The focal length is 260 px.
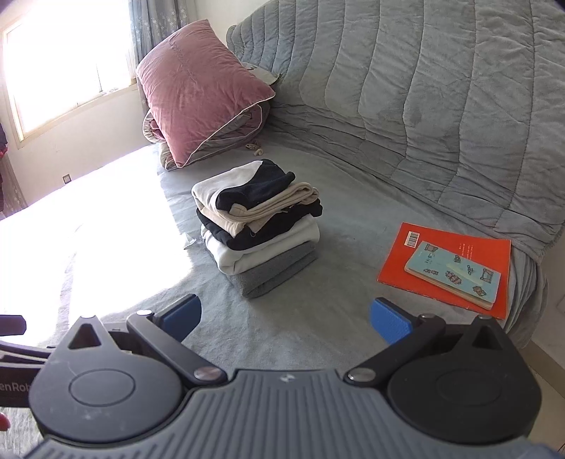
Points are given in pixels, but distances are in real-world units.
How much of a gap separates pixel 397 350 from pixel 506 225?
47.1cm

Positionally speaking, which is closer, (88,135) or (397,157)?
(397,157)

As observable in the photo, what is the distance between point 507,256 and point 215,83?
2.883 feet

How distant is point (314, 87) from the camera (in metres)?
0.733

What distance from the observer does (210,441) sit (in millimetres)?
36

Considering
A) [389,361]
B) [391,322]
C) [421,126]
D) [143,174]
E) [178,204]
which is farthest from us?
[143,174]

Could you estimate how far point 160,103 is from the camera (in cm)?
75.6

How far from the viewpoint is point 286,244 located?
0.423m

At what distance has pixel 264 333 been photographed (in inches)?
13.84

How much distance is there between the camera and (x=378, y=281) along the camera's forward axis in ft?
1.301

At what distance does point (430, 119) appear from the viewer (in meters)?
0.439

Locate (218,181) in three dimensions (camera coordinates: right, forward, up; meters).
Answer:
(-0.120, 0.453, 0.094)

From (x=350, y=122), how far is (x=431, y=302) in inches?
21.26

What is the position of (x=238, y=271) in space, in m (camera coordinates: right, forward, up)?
(-0.073, 0.404, -0.058)

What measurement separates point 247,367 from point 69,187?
1511 millimetres

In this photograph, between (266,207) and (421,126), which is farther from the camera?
(421,126)

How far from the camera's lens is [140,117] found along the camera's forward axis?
2007 millimetres

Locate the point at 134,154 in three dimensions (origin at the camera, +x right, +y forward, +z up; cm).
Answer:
(-86.5, 127.3, 45.5)

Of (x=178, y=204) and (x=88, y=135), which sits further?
(x=88, y=135)

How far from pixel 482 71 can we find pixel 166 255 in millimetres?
752

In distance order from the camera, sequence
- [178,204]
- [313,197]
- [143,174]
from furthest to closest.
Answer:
[143,174] → [178,204] → [313,197]

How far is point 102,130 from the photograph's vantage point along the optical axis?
6.147 feet

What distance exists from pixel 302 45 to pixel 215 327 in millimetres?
913
